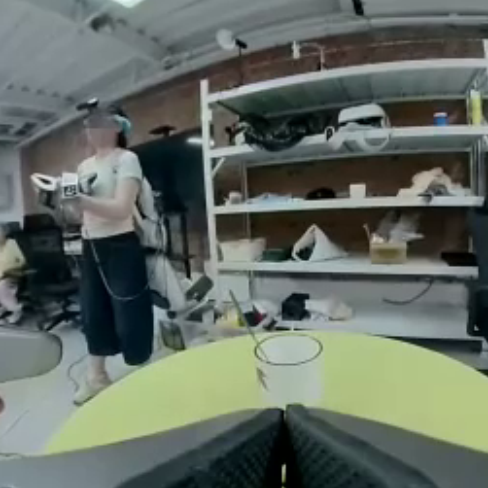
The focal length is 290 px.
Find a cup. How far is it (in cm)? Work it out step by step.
Location: (292, 383)
Edge pixels: (255, 370), (321, 370)
Span in pixels = 321 − 255 = 66 px
Physical span ≈ 7.6 cm
Distance from the camera = focal length × physical span ÷ span in pixels = 290 × 7.6 ÷ 66 = 33.4 cm
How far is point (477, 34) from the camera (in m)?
1.928
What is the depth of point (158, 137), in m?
3.123
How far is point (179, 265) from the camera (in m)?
3.098
